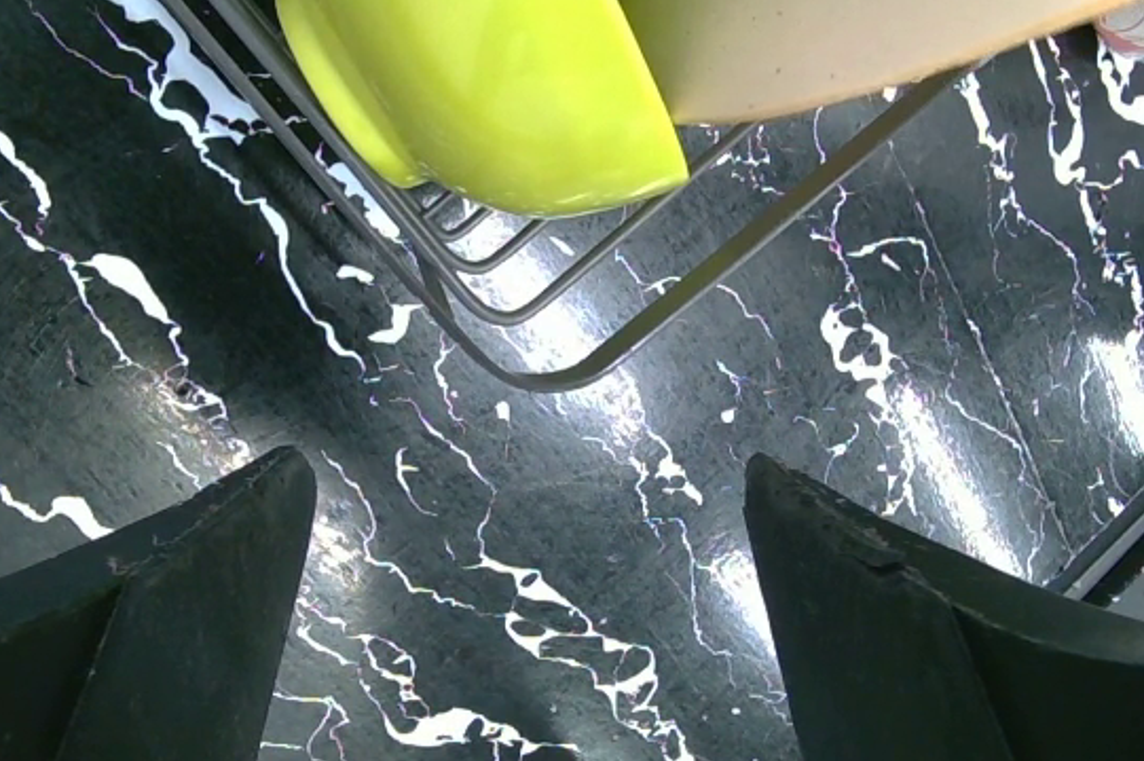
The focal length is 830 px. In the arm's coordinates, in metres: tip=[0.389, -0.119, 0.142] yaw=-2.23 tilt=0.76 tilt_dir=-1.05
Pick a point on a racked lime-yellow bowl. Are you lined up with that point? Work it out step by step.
Racked lime-yellow bowl: at (457, 28)
Spot straight below the gripper: (401, 354)
Offset right in the image ≈ -0.010 m (measured parallel to the ground, though from here the point appears right of the landing spot)
Offset up in the image ≈ 0.077 m
Image right, in the arm's axes = (cos(yaw), sin(yaw)) = (cos(-2.23), sin(-2.23)) = (-0.612, -0.790)
Image up, in the arm's axes = (-sin(yaw), cos(yaw)) = (0.790, -0.612)
Move = offset right × image right + offset up × image up = -0.010 × (-0.612, -0.790) + 0.077 × (0.790, -0.612) = (0.067, -0.039) m
Target = tip + move = (0.389, -0.119) + (0.067, -0.039) = (0.456, -0.158) m
Distance to move = √(0.067² + (-0.039)²) = 0.078 m
Lined up (within 0.02 m)? 0.078 ≥ 0.02, so no
